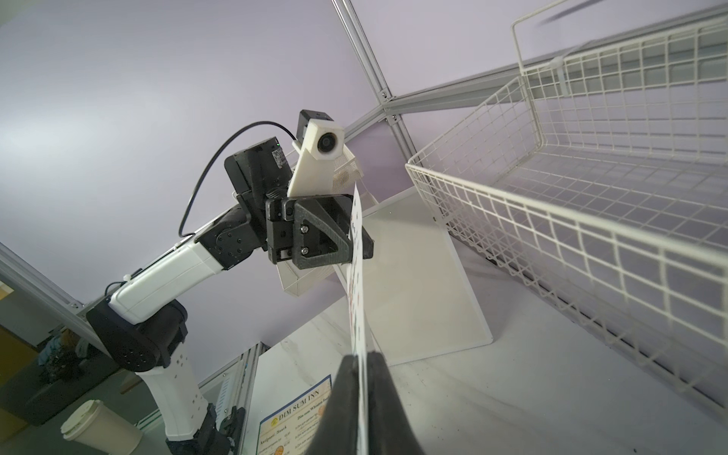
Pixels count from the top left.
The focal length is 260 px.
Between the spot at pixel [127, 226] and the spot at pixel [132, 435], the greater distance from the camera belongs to the spot at pixel [132, 435].
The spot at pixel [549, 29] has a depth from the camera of 24.1 cm.
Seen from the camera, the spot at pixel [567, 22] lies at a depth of 22.4 cm.
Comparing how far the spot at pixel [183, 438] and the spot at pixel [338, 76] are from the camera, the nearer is the spot at pixel [183, 438].
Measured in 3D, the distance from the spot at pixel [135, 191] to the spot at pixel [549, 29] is 86.5 cm.
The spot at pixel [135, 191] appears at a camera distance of 65.5 cm.
